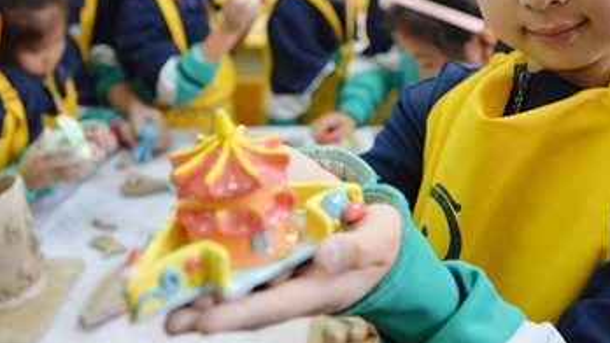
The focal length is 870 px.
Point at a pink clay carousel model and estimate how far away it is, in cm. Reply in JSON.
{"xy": [234, 221], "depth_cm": 48.0}
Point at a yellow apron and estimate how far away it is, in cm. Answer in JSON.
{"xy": [531, 177], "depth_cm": 59.5}
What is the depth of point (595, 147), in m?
0.58
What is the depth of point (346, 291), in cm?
46.7
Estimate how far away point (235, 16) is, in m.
1.21
